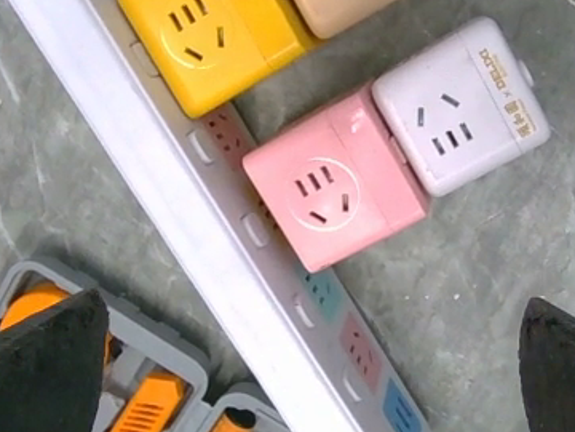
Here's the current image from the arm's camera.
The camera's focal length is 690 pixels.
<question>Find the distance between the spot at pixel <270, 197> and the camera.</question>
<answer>0.294 meters</answer>
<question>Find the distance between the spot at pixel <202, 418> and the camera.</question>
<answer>0.379 meters</answer>
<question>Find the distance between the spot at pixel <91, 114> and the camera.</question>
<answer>0.281 meters</answer>
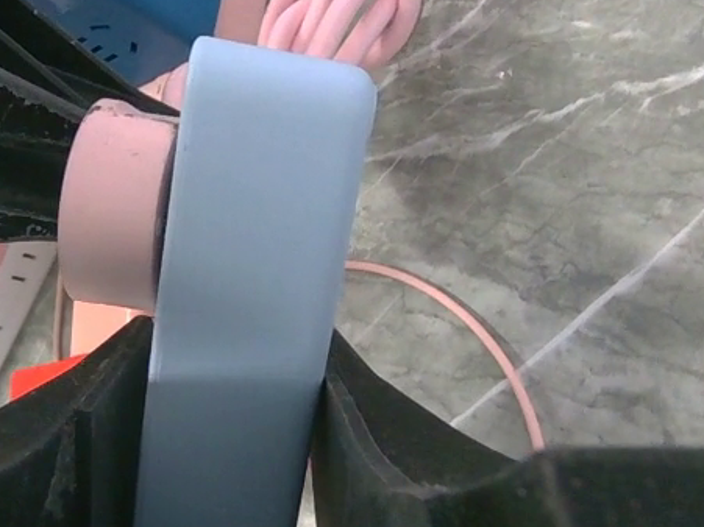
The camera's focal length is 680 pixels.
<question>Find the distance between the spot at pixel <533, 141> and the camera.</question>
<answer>0.215 meters</answer>
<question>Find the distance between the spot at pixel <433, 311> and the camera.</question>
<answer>0.221 meters</answer>
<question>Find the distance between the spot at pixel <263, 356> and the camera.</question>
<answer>0.100 meters</answer>
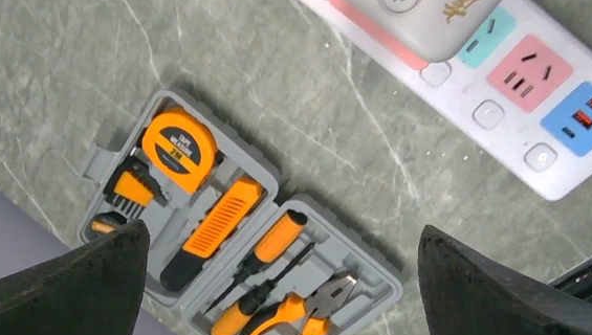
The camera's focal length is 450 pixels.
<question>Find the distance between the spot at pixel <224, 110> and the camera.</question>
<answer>0.362 meters</answer>
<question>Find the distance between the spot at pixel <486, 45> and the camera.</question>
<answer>0.259 meters</answer>
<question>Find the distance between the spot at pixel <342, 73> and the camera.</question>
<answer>0.322 meters</answer>
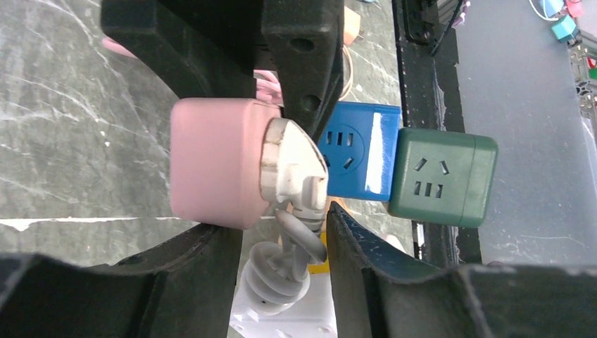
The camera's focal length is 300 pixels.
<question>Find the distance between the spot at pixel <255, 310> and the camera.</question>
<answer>0.165 meters</answer>
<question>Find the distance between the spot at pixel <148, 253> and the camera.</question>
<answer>0.084 meters</answer>
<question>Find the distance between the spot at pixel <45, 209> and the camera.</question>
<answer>0.253 meters</answer>
